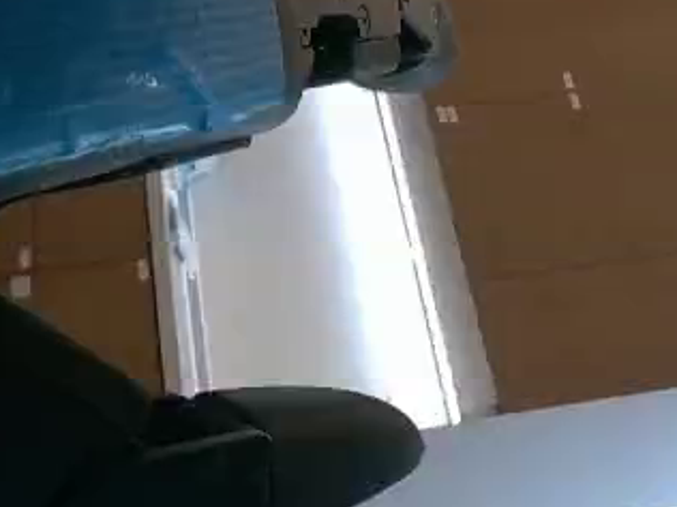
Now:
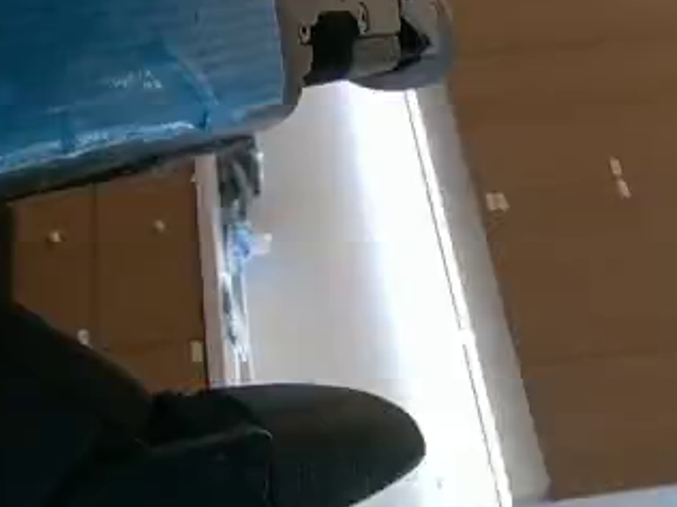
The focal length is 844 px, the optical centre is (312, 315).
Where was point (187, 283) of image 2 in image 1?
[132, 199]
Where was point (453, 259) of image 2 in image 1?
[403, 175]
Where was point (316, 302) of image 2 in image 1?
[264, 219]
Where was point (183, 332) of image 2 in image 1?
[128, 253]
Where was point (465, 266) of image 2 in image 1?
[416, 181]
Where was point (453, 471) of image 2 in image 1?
[402, 387]
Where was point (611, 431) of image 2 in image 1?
[558, 345]
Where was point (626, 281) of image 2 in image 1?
[576, 196]
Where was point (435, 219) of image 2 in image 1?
[386, 133]
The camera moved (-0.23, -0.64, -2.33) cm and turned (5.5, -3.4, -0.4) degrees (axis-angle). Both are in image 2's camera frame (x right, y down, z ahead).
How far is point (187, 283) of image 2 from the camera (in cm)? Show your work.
In image 1: (132, 199)
Lens distortion: small
Without the rotation = (132, 199) rotated by (-5.5, 3.4, 0.4) degrees = (186, 280)
Disparity in y = 280 - 283 = -3 px, too small to triangulate
Depth ≈ 202.2 cm
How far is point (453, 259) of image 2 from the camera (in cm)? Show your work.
In image 1: (403, 175)
Lens distortion: small
Without the rotation = (403, 175) rotated by (-5.5, 3.4, 0.4) degrees = (453, 257)
Disparity in y = 257 - 259 = -2 px, too small to triangulate
Depth ≈ 220.0 cm
